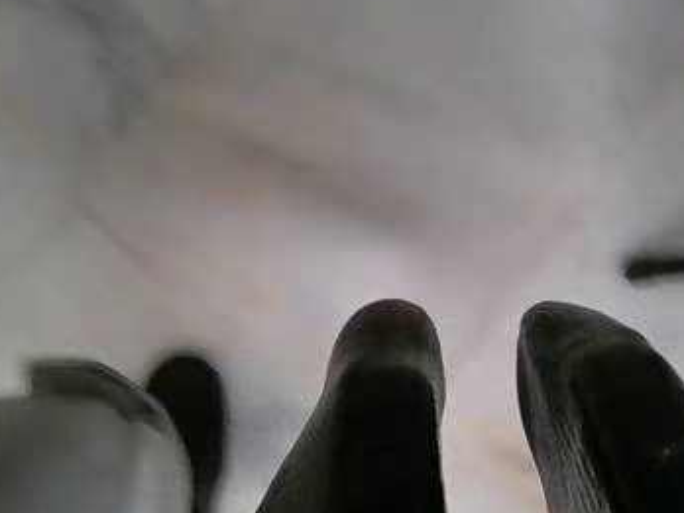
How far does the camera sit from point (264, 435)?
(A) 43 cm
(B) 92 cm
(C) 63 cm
(C) 63 cm
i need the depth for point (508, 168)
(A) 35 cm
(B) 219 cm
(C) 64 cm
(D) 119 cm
(C) 64 cm
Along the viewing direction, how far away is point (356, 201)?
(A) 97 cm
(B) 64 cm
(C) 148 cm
(B) 64 cm
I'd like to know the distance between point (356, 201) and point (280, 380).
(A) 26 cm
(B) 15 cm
(B) 15 cm
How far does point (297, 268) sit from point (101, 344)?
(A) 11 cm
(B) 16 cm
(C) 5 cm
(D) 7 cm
(B) 16 cm
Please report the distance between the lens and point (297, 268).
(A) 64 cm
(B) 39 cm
(A) 64 cm
